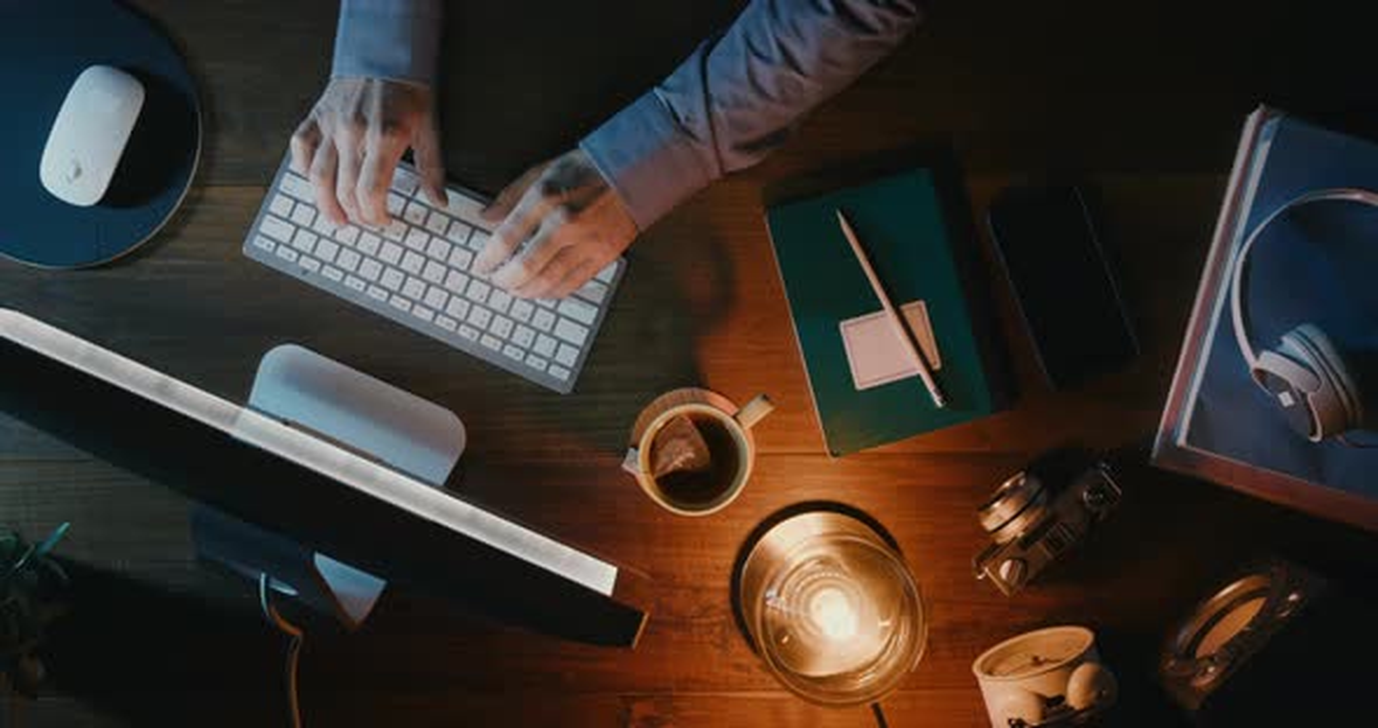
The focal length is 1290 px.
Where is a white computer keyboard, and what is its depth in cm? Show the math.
Pixel: (430, 278)
Edges: (262, 208), (589, 344)
Span in the image = √((589 - 262)² + (344 - 208)²) = 354 px
Real span ≈ 27.6 cm
Distance = focal length · real span / span in the image = 1290 · 27.6 / 354 = 100.6 cm
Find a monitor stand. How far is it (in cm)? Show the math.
Pixel: (351, 430)
Edges: (272, 586), (377, 379)
Span in the image = √((377 - 272)² + (586 - 379)²) = 232 px
Real span ≈ 18.0 cm
Distance = focal length · real span / span in the image = 1290 · 18.0 / 232 = 100.1 cm
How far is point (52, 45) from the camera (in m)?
1.03
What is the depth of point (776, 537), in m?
1.01
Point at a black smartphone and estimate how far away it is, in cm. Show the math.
Pixel: (1061, 283)
Edges: (1024, 185), (1098, 374)
Span in the image = √((1098 - 1024)² + (374 - 185)²) = 203 px
Real span ≈ 15.8 cm
Distance = focal length · real span / span in the image = 1290 · 15.8 / 203 = 100.4 cm
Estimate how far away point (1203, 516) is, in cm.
102.4
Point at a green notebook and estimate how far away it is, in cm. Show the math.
Pixel: (848, 297)
Edges: (851, 187), (919, 432)
Span in the image = √((919 - 851)² + (432 - 187)²) = 254 px
Real span ≈ 19.8 cm
Distance = focal length · real span / span in the image = 1290 · 19.8 / 254 = 100.6 cm
